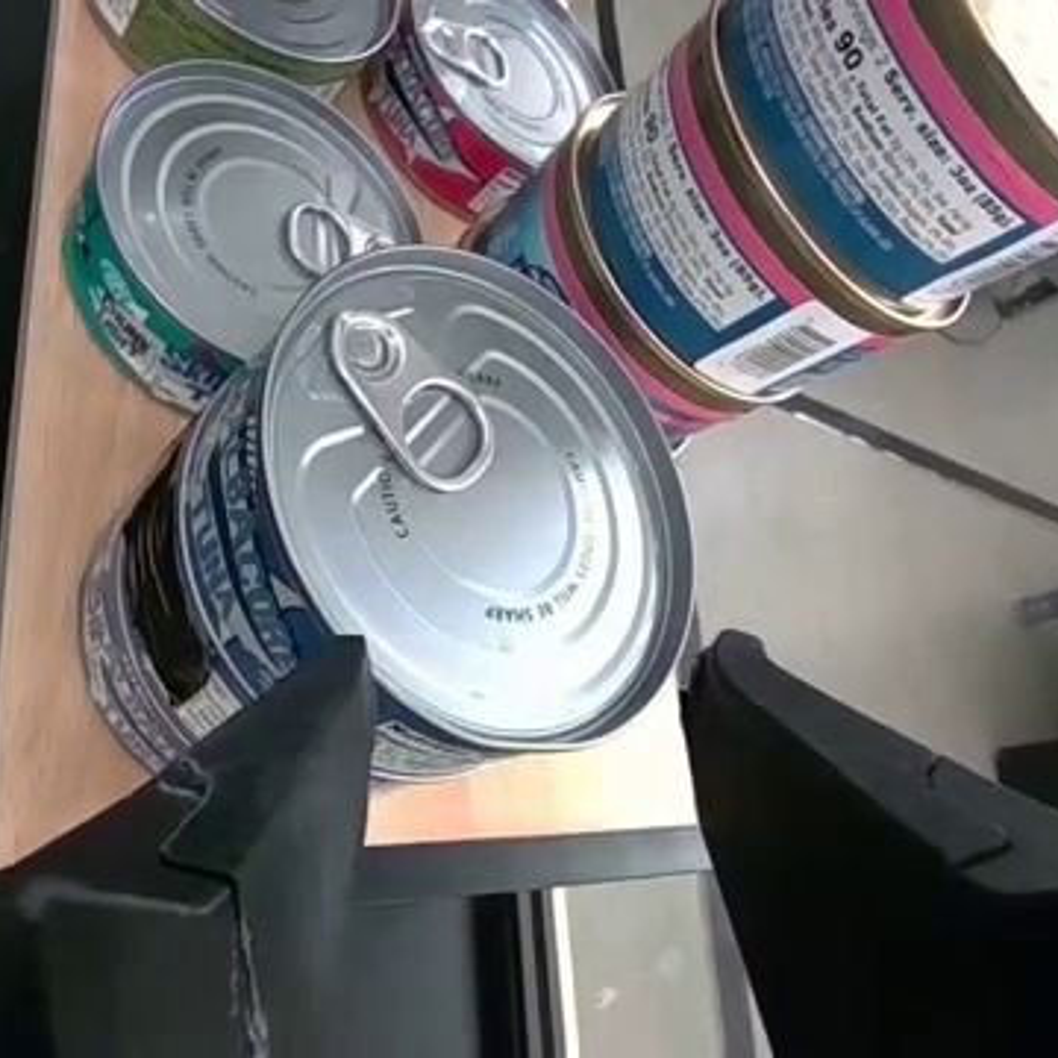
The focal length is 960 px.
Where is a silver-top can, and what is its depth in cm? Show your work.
Location: (477, 509)
Opposite edges: (356, 263), (593, 739)
Apparent span = √((593 - 356)² + (739 - 263)²) = 532 px
Physical span ≈ 8.4 cm
Depth = focal length × physical span / apparent span = 960 × 8.4 / 532 = 15.2 cm
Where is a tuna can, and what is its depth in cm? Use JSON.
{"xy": [483, 77], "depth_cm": 29.3}
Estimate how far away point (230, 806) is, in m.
0.067
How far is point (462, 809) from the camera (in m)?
0.207
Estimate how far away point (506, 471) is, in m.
0.159
